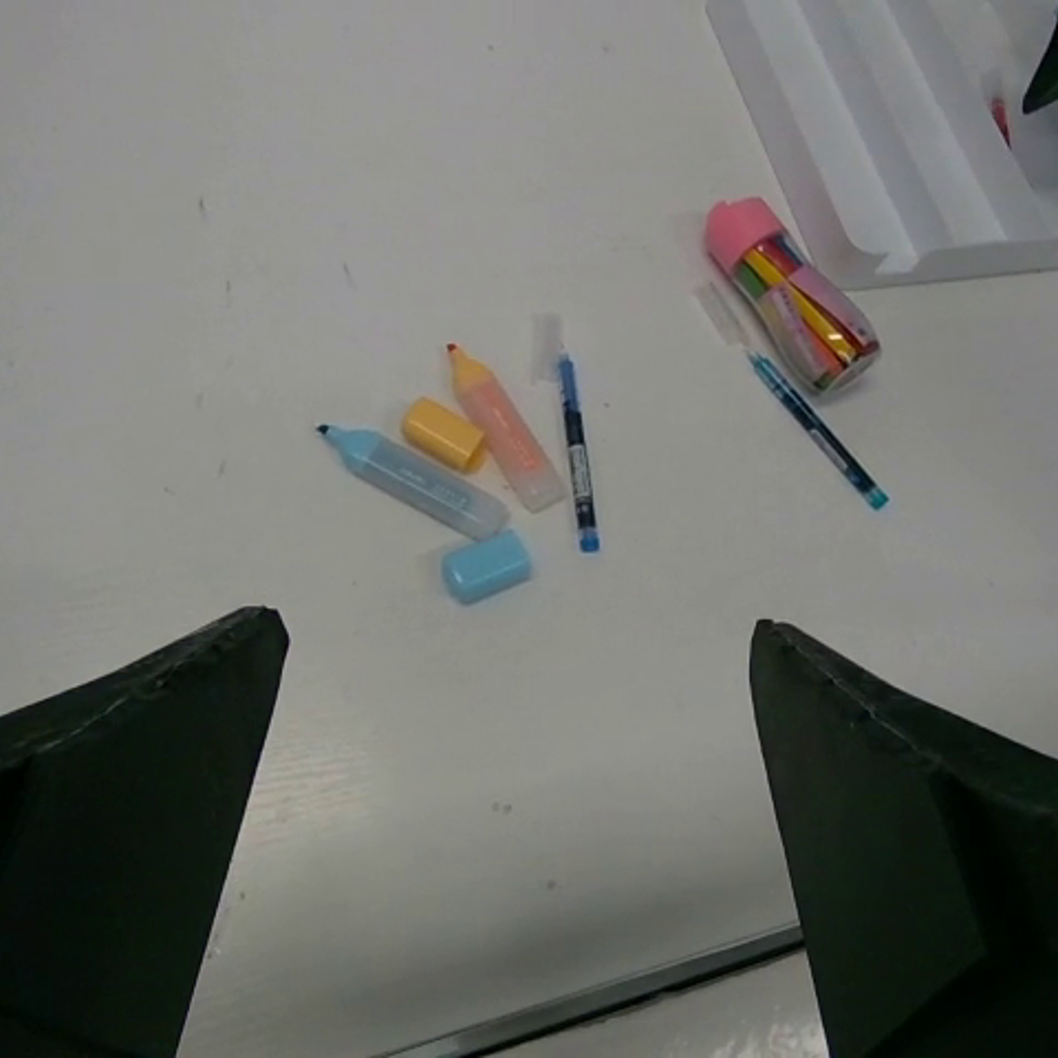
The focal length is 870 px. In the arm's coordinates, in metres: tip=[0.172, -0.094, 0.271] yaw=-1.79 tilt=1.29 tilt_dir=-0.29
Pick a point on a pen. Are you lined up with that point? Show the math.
Pen: at (770, 373)
Spot straight below the gripper: (397, 794)
Error right in the image ≈ 0.197 m
Error up in the image ≈ 0.246 m
Image right, in the arm's axes = (cos(yaw), sin(yaw)) = (cos(-1.79), sin(-1.79)) = (-0.217, -0.976)
Image up, in the arm's axes = (-sin(yaw), cos(yaw)) = (0.976, -0.217)
Move = error right · image right + error up · image up = 0.197 · (-0.217, -0.976) + 0.246 · (0.976, -0.217) = (0.197, -0.246) m
Target = tip + move = (0.172, -0.094) + (0.197, -0.246) = (0.369, -0.340) m
Length of the move = √(0.197² + (-0.246)²) = 0.315 m
Lined up (within 0.02 m)? 0.315 ≥ 0.02, so no
